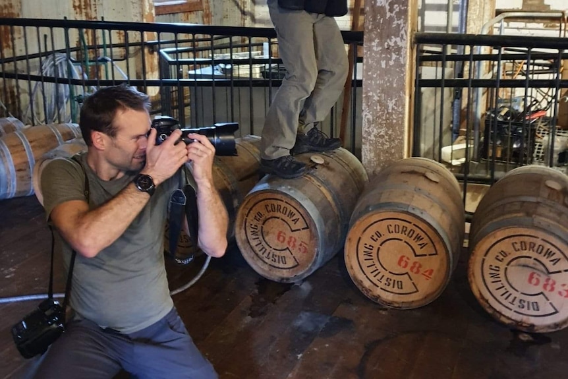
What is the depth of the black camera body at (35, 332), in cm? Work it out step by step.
Opposite edges: (16, 348), (64, 309)
True span ~ 19.0 cm
Apparent span = sqrt((64 - 16)**2 + (348 - 309)**2) = 62 px
Focal length ~ 590 px
Distance = focal length * true span / apparent span = 590 * 19.0 / 62 = 180.8 cm
